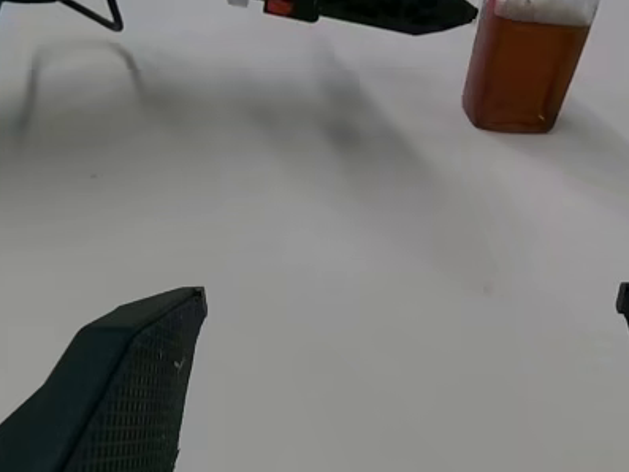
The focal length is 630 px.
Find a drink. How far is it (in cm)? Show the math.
Pixel: (523, 64)
Opposite edges: (510, 131), (535, 22)
Apparent span = √((535 − 510)² + (131 − 22)²) = 112 px
Real span ≈ 6.6 cm
Distance = focal length × real span ÷ apparent span = 630 × 6.6 ÷ 112 = 37.1 cm
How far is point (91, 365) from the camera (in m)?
0.07
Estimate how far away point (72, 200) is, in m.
0.29
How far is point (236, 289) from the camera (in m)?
0.26
